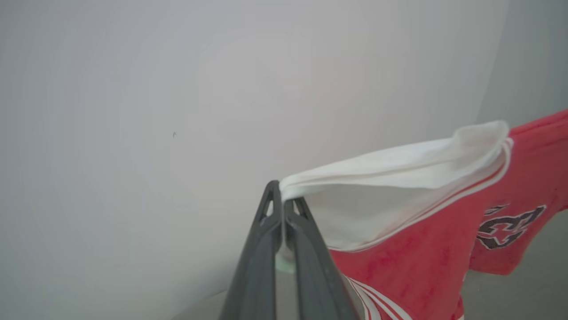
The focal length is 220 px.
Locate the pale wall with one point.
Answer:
(133, 110)

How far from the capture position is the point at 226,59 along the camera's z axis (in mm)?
332

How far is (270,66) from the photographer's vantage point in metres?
0.35

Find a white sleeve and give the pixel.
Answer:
(399,164)

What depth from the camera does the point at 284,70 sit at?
1.182ft

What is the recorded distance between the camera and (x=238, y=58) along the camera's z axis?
33.5 centimetres

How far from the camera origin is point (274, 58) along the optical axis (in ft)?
1.15
